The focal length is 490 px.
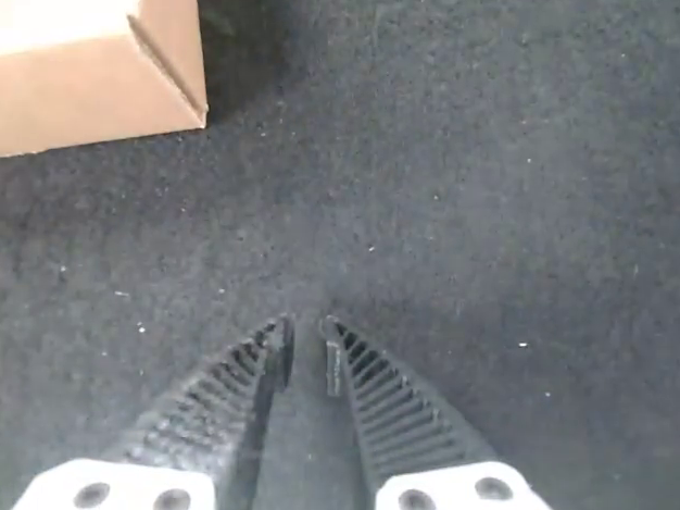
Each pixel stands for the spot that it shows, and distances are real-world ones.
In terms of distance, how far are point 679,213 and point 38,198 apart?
0.221 m

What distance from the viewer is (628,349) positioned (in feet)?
0.516

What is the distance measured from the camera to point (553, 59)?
0.174 m

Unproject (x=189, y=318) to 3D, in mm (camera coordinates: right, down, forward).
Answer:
(-50, 21, 165)

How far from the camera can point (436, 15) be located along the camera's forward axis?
0.594 feet

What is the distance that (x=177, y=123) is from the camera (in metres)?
0.175

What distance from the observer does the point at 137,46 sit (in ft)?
0.425

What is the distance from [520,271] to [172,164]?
0.419 feet

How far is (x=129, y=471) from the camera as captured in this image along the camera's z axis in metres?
0.077

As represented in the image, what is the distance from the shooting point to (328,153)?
176 millimetres

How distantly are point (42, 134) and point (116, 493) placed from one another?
0.143m

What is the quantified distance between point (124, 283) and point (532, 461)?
0.142 metres

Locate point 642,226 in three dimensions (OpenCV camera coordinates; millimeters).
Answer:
(99, -9, 163)

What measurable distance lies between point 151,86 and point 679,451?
0.641 ft

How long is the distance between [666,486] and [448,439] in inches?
4.23

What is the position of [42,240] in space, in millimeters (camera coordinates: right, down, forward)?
(-106, -5, 177)

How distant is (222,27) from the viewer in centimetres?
18.6

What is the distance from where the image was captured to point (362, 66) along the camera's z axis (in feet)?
0.592
